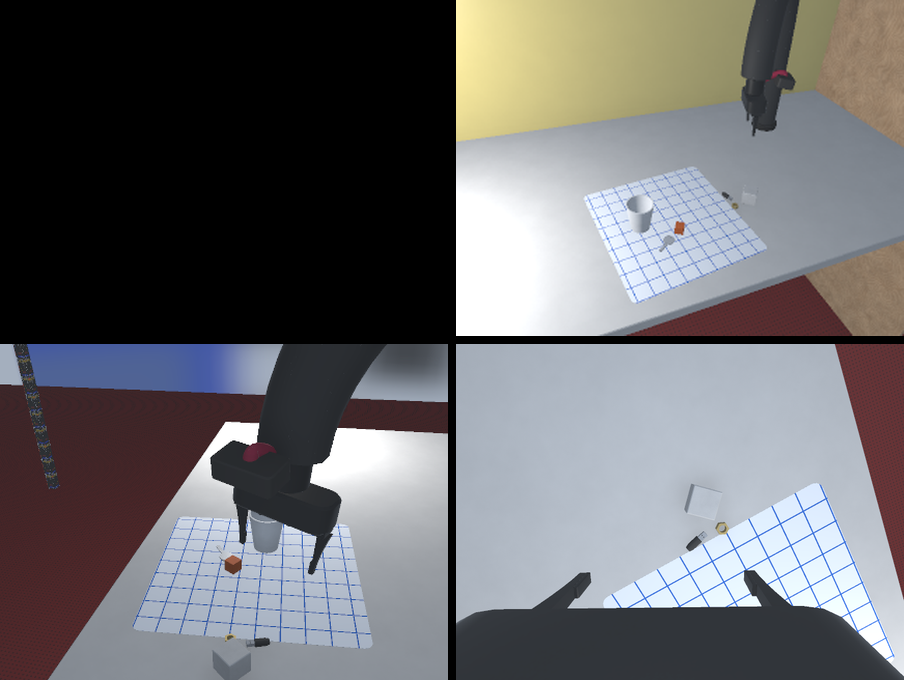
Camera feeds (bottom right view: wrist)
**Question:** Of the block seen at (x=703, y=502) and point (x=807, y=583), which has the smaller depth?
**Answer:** The block seen at (x=703, y=502)

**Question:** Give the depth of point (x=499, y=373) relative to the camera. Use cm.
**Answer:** 28.3 cm

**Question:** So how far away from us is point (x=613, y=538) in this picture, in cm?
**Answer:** 32.5 cm

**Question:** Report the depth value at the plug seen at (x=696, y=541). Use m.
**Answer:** 0.323 m

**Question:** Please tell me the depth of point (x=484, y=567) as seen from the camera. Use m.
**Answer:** 0.319 m

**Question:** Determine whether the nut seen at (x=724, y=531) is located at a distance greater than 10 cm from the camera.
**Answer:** Yes

